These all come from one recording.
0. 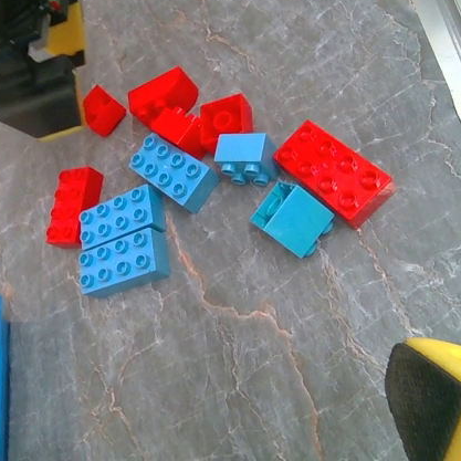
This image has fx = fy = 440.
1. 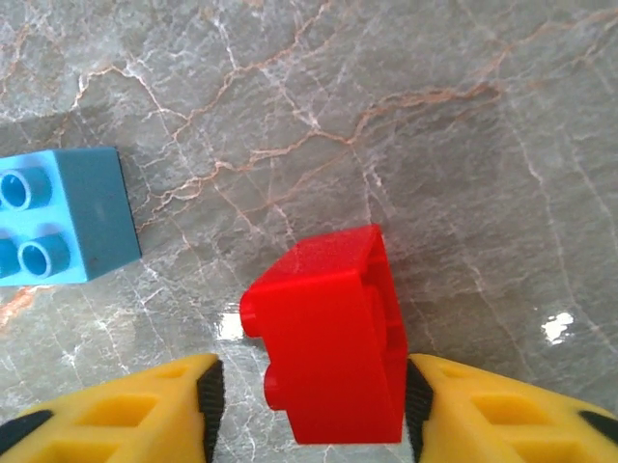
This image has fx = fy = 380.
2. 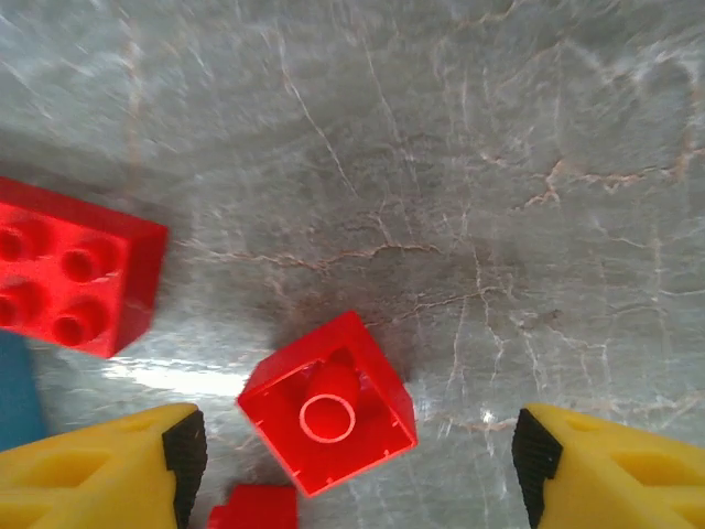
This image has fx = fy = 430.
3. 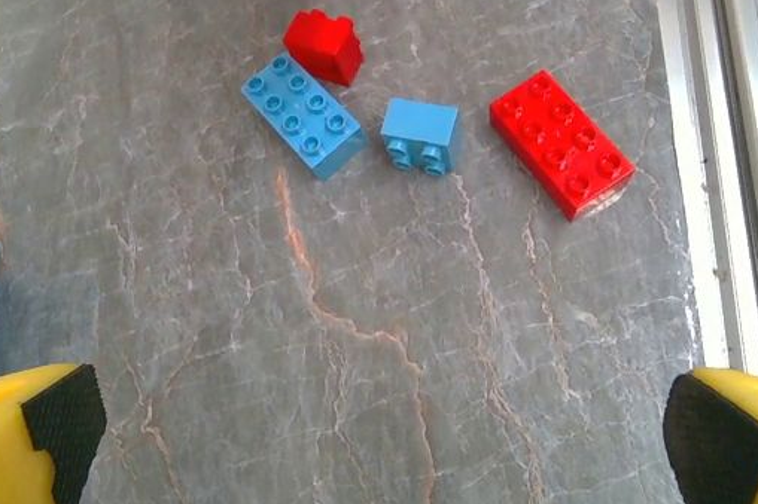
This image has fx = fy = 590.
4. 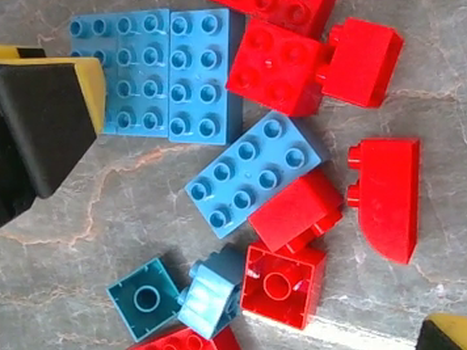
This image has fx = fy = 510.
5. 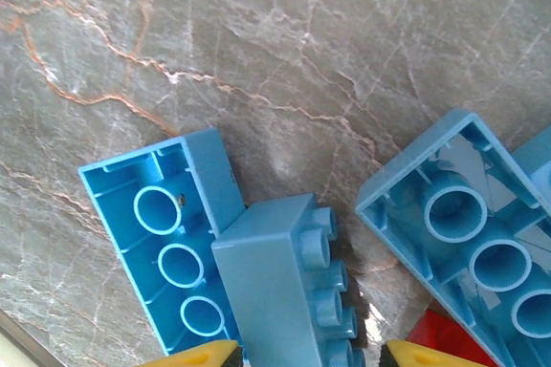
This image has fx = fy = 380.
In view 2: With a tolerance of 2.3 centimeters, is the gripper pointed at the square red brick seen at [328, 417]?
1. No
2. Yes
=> 2. Yes
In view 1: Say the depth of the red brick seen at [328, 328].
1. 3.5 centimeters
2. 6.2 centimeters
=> 2. 6.2 centimeters
